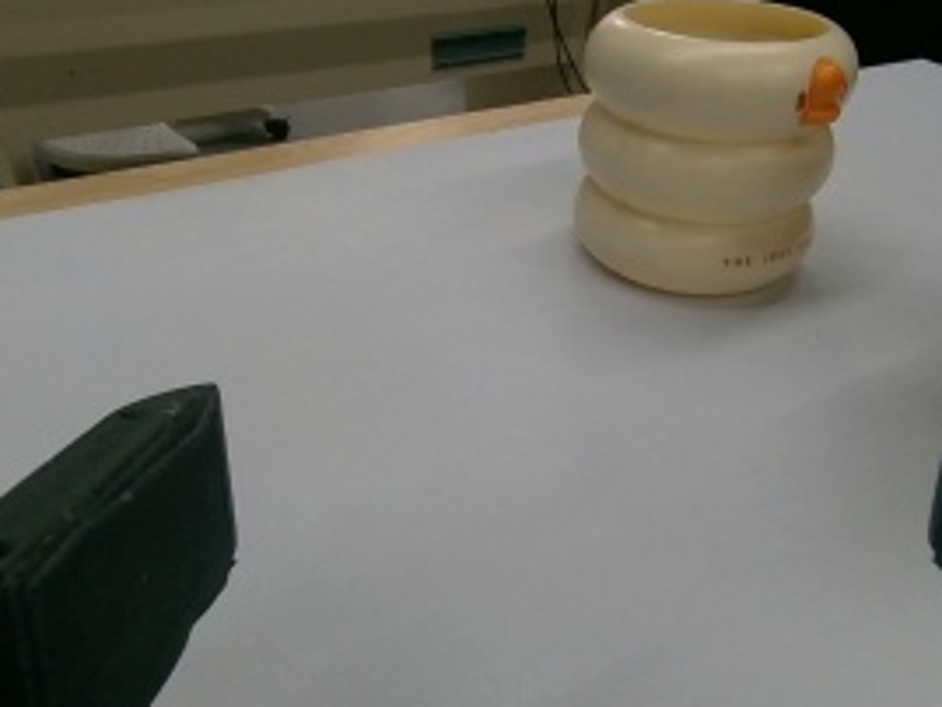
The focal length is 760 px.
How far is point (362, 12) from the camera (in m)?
1.403
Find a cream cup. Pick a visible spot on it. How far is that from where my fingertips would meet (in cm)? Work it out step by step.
Where the fingertips would meet: at (563, 417), depth ~ 11.4 cm
Cream cup: at (716, 152), depth ~ 27.6 cm
Ahead = object depth - fingertip depth = 27.6 - 11.4 = 16.2 cm
Right of the fingertips ~ 7.0 cm
Down from the fingertips ~ -8.6 cm
Total distance = sqrt(ahead**2 + right**2 + down**2) = sqrt(16.2**2 + 7.0**2 + (-8.6)**2) = 19.6 cm
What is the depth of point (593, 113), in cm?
30.4
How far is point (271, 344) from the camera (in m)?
0.285
